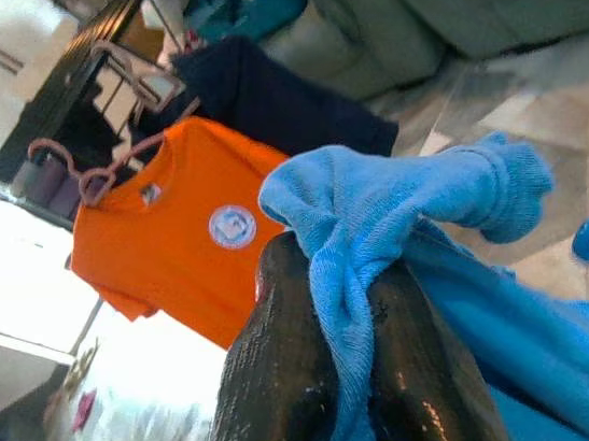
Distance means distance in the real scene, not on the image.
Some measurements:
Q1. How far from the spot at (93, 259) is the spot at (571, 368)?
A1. Somewhere around 72.1 centimetres.

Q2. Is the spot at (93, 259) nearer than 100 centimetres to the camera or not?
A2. Yes.

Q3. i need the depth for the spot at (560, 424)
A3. 8.6 centimetres.

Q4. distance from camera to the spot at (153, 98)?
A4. I'd say 69.6 centimetres.

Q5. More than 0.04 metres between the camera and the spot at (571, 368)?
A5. Yes.

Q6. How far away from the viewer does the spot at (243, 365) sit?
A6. Roughly 6.1 centimetres from the viewpoint.

